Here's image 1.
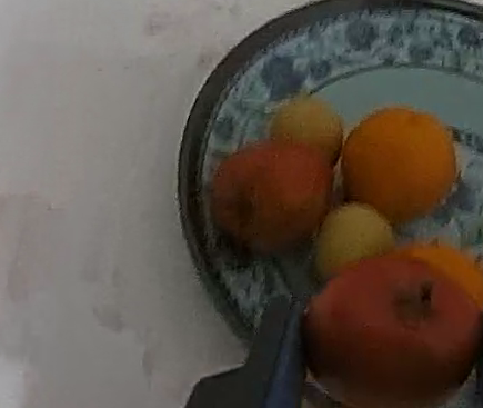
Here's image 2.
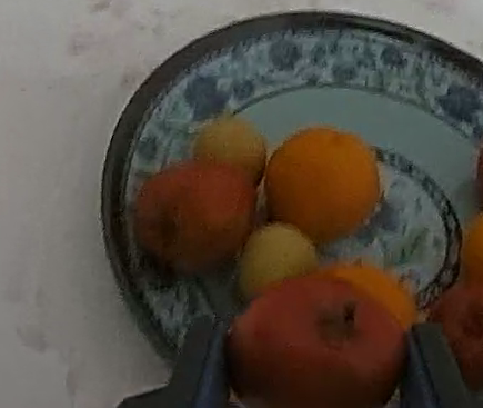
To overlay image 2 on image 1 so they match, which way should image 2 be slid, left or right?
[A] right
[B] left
[A] right
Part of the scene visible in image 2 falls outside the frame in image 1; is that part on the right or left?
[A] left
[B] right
[B] right
